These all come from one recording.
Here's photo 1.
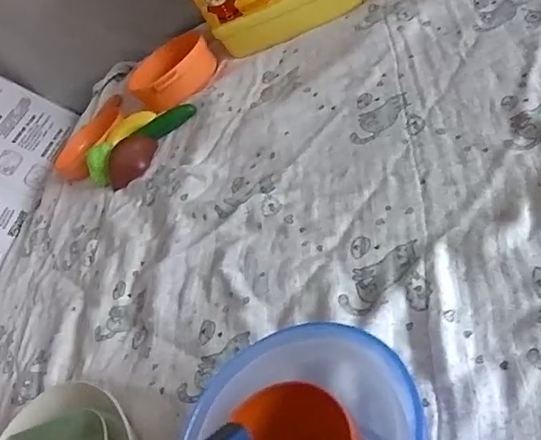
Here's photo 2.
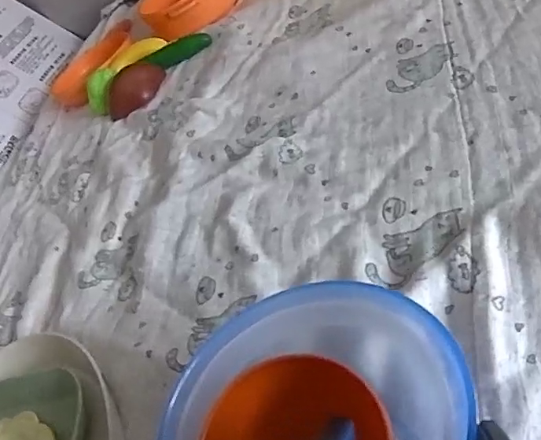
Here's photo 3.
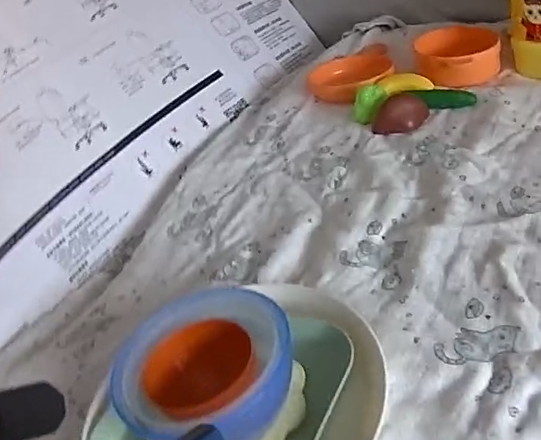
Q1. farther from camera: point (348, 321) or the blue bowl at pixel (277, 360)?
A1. point (348, 321)

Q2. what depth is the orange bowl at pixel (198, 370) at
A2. 32.2 cm

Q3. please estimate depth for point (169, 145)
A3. 63.6 cm

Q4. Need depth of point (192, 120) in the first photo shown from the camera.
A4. 52.8 cm

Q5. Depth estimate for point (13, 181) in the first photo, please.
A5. 71.6 cm

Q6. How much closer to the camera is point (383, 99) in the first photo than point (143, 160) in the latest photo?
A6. 22.5 cm

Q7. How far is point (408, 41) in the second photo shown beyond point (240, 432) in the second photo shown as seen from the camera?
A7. 18.4 cm

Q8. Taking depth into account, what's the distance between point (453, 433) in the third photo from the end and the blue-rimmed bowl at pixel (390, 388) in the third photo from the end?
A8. 4.2 cm

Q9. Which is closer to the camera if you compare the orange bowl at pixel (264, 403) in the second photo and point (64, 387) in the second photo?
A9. the orange bowl at pixel (264, 403) in the second photo

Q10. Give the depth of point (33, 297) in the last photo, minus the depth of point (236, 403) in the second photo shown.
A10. 34.4 cm

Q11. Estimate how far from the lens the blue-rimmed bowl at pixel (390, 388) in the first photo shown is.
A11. 19.5 cm

